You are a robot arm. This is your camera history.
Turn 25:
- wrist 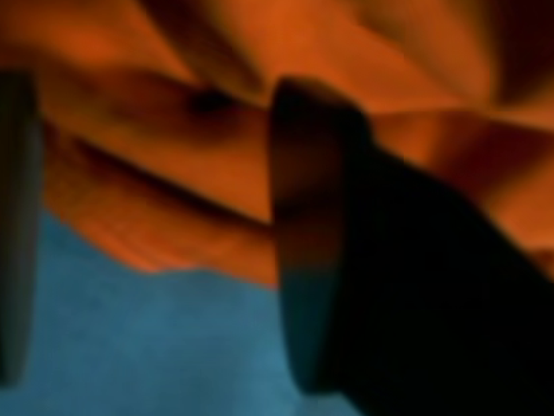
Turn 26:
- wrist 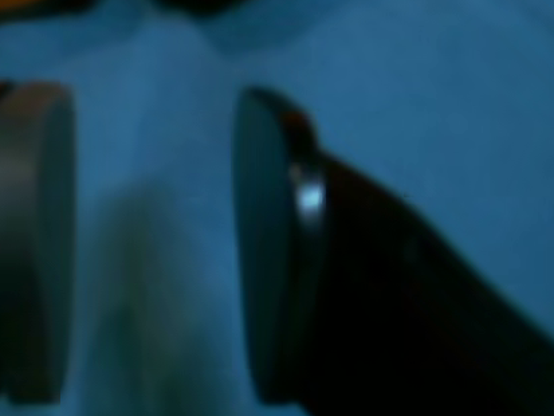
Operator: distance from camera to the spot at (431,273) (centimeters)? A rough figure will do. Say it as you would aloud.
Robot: eight centimetres
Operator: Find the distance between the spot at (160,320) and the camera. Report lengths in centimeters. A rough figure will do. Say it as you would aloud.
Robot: fifteen centimetres
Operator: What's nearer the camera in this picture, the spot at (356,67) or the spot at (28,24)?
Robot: the spot at (356,67)
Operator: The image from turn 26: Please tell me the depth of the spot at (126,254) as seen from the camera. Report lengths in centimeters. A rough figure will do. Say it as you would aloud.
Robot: sixteen centimetres
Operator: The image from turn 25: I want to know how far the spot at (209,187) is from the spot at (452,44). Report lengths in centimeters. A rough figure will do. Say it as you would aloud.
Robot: five centimetres
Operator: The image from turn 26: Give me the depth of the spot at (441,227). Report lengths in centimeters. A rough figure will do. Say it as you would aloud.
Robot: fourteen centimetres
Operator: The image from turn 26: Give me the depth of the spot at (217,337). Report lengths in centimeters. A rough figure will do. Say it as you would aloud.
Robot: fifteen centimetres
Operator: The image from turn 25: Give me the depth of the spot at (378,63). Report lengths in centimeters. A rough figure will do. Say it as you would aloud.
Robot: fourteen centimetres
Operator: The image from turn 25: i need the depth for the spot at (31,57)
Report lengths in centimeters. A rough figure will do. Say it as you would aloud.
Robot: twelve centimetres
